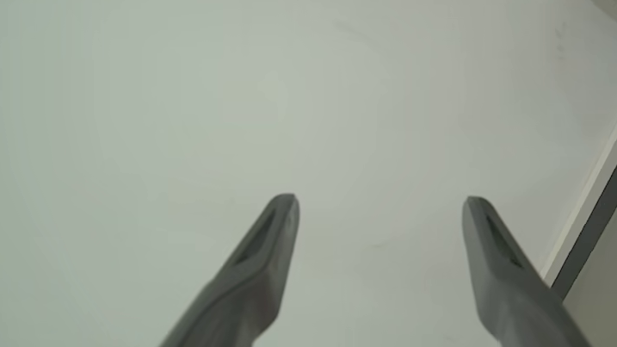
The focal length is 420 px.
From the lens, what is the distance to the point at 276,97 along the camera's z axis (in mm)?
575

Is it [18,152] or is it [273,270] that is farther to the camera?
[18,152]

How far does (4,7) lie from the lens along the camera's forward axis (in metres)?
0.557

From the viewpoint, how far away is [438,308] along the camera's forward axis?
0.734 m

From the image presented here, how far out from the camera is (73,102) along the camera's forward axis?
0.606 meters

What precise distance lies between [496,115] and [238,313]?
0.561 meters

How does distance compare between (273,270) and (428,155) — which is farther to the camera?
(428,155)

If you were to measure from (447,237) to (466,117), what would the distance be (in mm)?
208

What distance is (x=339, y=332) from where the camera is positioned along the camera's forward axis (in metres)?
0.775

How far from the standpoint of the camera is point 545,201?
0.617 meters

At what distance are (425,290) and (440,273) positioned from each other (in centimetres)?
4.5

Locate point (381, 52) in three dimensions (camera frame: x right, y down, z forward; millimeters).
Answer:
(93, -155, 535)

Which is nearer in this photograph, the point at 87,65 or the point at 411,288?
the point at 87,65

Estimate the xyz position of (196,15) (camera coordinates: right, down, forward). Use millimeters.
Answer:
(-132, -189, 537)

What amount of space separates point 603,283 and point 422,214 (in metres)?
0.333

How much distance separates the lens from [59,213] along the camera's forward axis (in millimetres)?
693

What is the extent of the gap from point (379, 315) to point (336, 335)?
0.091 metres

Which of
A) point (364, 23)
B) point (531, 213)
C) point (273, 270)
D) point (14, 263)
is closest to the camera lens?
point (273, 270)

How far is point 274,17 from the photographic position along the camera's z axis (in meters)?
0.528

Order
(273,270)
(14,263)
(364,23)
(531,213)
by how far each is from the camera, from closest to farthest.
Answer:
(273,270), (364,23), (531,213), (14,263)

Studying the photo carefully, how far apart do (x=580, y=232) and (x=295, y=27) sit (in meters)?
0.550

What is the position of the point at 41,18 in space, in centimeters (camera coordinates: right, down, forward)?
(-31.6, -18.5, 55.9)

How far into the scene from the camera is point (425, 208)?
63.7 centimetres
